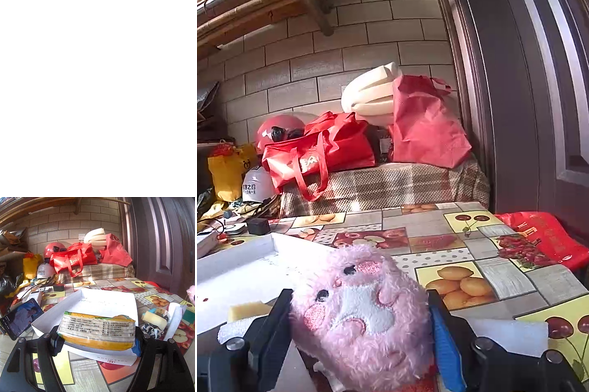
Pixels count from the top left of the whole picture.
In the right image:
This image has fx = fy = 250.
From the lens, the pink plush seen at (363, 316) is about 9.1 centimeters away.
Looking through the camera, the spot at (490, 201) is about 86.9 centimeters away.
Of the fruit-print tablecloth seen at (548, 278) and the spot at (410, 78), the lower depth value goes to the fruit-print tablecloth seen at (548, 278).
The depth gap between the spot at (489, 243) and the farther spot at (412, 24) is 62.7 centimeters.
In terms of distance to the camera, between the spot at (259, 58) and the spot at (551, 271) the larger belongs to the spot at (259, 58).
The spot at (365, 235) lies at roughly 57.1 centimeters from the camera.
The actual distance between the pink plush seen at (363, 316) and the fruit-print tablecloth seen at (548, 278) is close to 32.1 centimeters.
